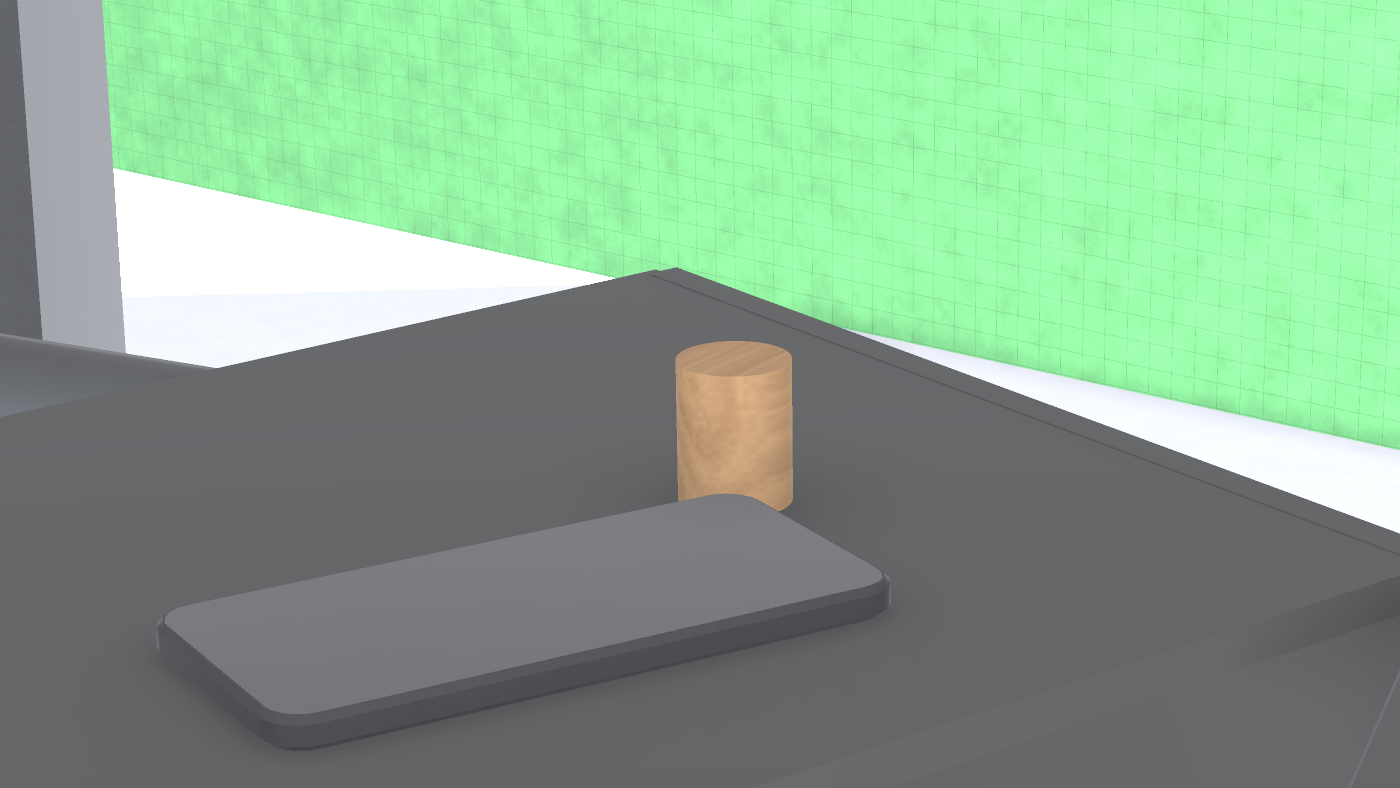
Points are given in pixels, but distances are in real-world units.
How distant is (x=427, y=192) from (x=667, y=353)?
5068 mm

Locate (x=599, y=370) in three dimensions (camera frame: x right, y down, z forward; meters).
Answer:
(-0.028, -0.007, 1.033)

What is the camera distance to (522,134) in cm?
591.8

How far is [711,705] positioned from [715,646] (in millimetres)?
26

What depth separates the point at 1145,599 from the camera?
34.01 inches

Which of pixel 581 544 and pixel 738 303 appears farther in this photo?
pixel 738 303

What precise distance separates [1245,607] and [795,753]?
132 mm

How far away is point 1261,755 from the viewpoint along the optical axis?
942 millimetres

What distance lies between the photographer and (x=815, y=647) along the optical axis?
839 mm

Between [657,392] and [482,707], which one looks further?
[657,392]

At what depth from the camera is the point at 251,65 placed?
20.576 ft

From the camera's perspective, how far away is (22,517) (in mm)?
928

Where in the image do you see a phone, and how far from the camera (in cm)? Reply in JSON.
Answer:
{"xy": [515, 619], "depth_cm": 83.6}

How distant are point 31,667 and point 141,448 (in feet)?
0.488

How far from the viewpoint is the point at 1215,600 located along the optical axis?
33.96 inches

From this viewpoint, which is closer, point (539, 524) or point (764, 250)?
point (539, 524)

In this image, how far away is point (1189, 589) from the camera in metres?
0.869

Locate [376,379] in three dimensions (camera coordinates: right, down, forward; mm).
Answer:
(-89, -4, 1028)
